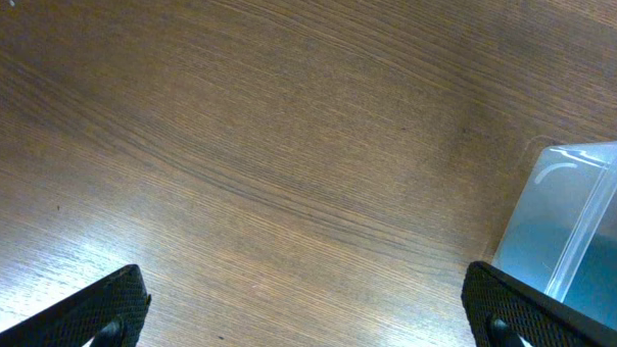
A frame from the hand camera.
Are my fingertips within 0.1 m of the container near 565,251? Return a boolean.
False
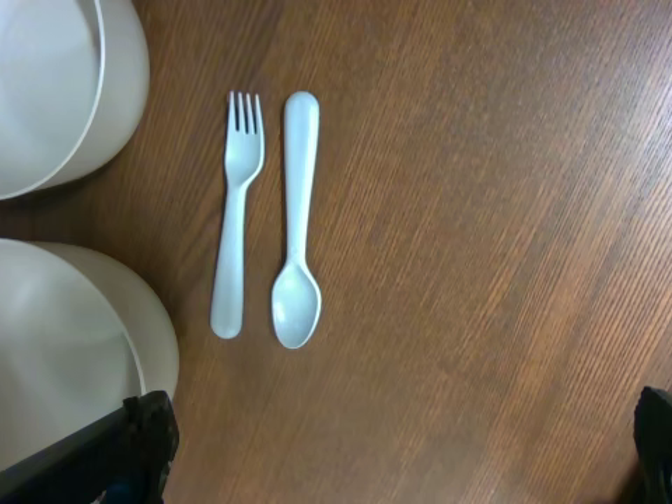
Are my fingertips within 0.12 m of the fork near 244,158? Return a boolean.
False
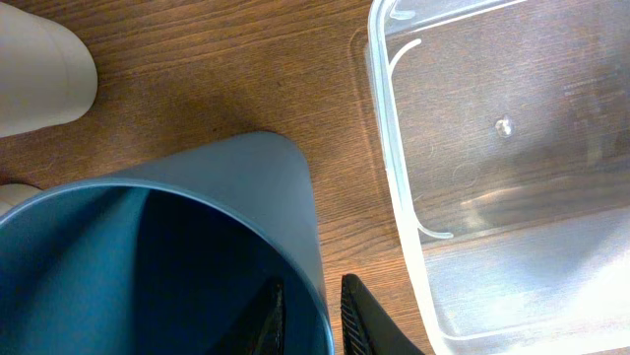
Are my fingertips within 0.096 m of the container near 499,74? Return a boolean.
False
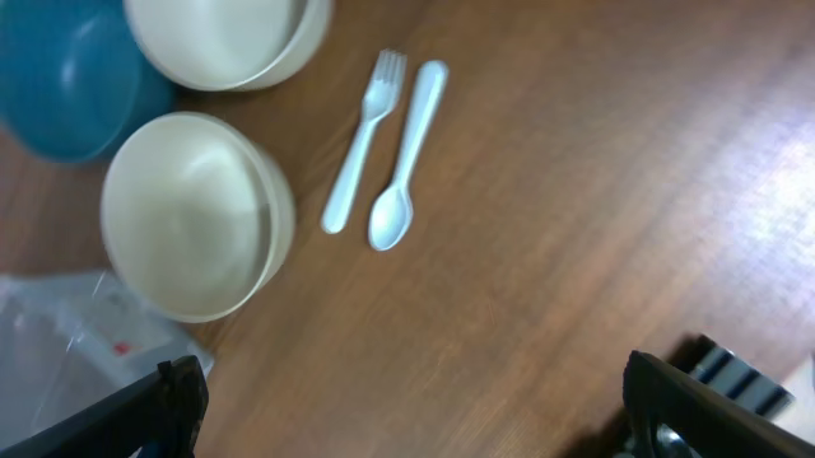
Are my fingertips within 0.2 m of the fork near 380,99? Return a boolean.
False
